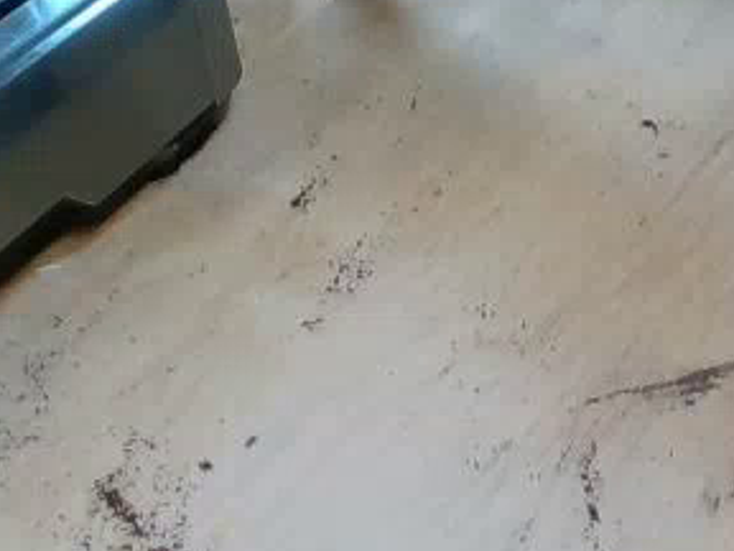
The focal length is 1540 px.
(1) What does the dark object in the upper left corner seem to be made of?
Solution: It seems to be made of hard plastic or metal.
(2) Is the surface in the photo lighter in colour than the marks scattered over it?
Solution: Yes, the surface is pale and the marks are dark.
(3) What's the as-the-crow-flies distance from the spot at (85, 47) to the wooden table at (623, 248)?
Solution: 6.4 inches
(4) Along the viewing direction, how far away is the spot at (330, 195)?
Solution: 17.4 inches
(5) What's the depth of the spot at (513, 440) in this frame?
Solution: 15.2 inches
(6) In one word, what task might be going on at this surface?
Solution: Cleaning
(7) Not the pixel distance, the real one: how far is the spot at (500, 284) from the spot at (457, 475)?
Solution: 2.7 inches
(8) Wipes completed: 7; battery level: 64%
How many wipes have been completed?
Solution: 7 wipes
